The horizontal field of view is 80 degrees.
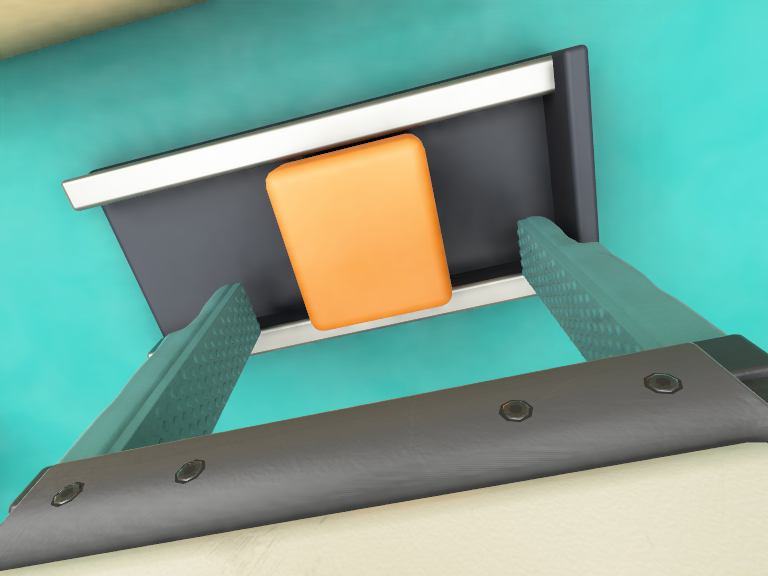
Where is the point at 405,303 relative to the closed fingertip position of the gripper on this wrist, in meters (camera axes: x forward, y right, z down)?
(-0.018, 0.008, 0.009)

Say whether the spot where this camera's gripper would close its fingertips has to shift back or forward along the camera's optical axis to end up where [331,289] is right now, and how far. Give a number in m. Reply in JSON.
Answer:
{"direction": "back", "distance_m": 0.020}

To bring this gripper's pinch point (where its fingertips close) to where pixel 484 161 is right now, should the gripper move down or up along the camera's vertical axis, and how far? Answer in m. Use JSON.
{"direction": "up", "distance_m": 0.047}

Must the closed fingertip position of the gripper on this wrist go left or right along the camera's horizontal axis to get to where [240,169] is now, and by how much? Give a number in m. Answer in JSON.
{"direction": "left", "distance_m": 0.052}

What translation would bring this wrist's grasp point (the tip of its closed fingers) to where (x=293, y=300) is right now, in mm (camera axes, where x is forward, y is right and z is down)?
(21, -40, 9)

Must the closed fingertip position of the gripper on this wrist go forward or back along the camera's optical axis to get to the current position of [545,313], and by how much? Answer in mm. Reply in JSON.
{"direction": "forward", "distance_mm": 33}

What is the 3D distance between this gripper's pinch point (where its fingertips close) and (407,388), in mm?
75

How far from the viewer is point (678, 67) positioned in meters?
0.178

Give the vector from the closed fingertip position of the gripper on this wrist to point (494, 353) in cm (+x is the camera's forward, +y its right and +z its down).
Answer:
(4.1, 5.5, 3.6)

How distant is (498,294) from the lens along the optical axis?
18.8cm

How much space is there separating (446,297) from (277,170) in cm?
7.4

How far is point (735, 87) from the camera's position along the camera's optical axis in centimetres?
18.0

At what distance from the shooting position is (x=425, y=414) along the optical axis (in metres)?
0.071

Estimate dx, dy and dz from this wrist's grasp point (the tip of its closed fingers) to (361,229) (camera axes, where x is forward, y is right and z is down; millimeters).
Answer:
(-28, -7, -16)

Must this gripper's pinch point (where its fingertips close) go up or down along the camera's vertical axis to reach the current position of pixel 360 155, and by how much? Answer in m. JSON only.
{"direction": "up", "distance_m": 0.039}

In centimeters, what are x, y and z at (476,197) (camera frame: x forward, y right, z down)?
(18.9, 3.8, -3.7)

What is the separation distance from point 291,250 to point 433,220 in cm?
5.0

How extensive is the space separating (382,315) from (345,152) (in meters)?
0.059

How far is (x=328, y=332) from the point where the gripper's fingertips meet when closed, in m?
0.034

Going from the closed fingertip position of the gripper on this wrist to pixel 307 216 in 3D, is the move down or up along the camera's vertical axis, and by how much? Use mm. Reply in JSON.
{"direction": "up", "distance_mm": 21}
